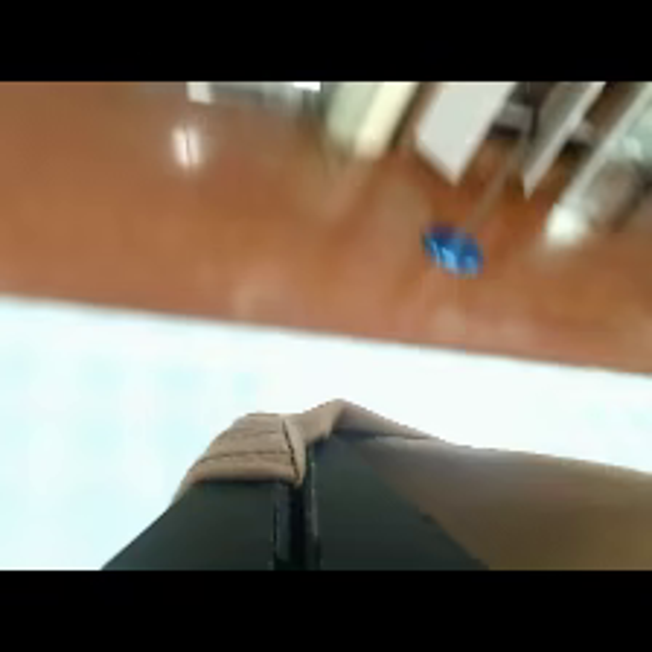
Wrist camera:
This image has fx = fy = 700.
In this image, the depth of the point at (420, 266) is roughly 99.0 cm.
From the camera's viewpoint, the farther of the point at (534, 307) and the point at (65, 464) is the point at (534, 307).
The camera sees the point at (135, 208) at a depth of 87.1 cm.
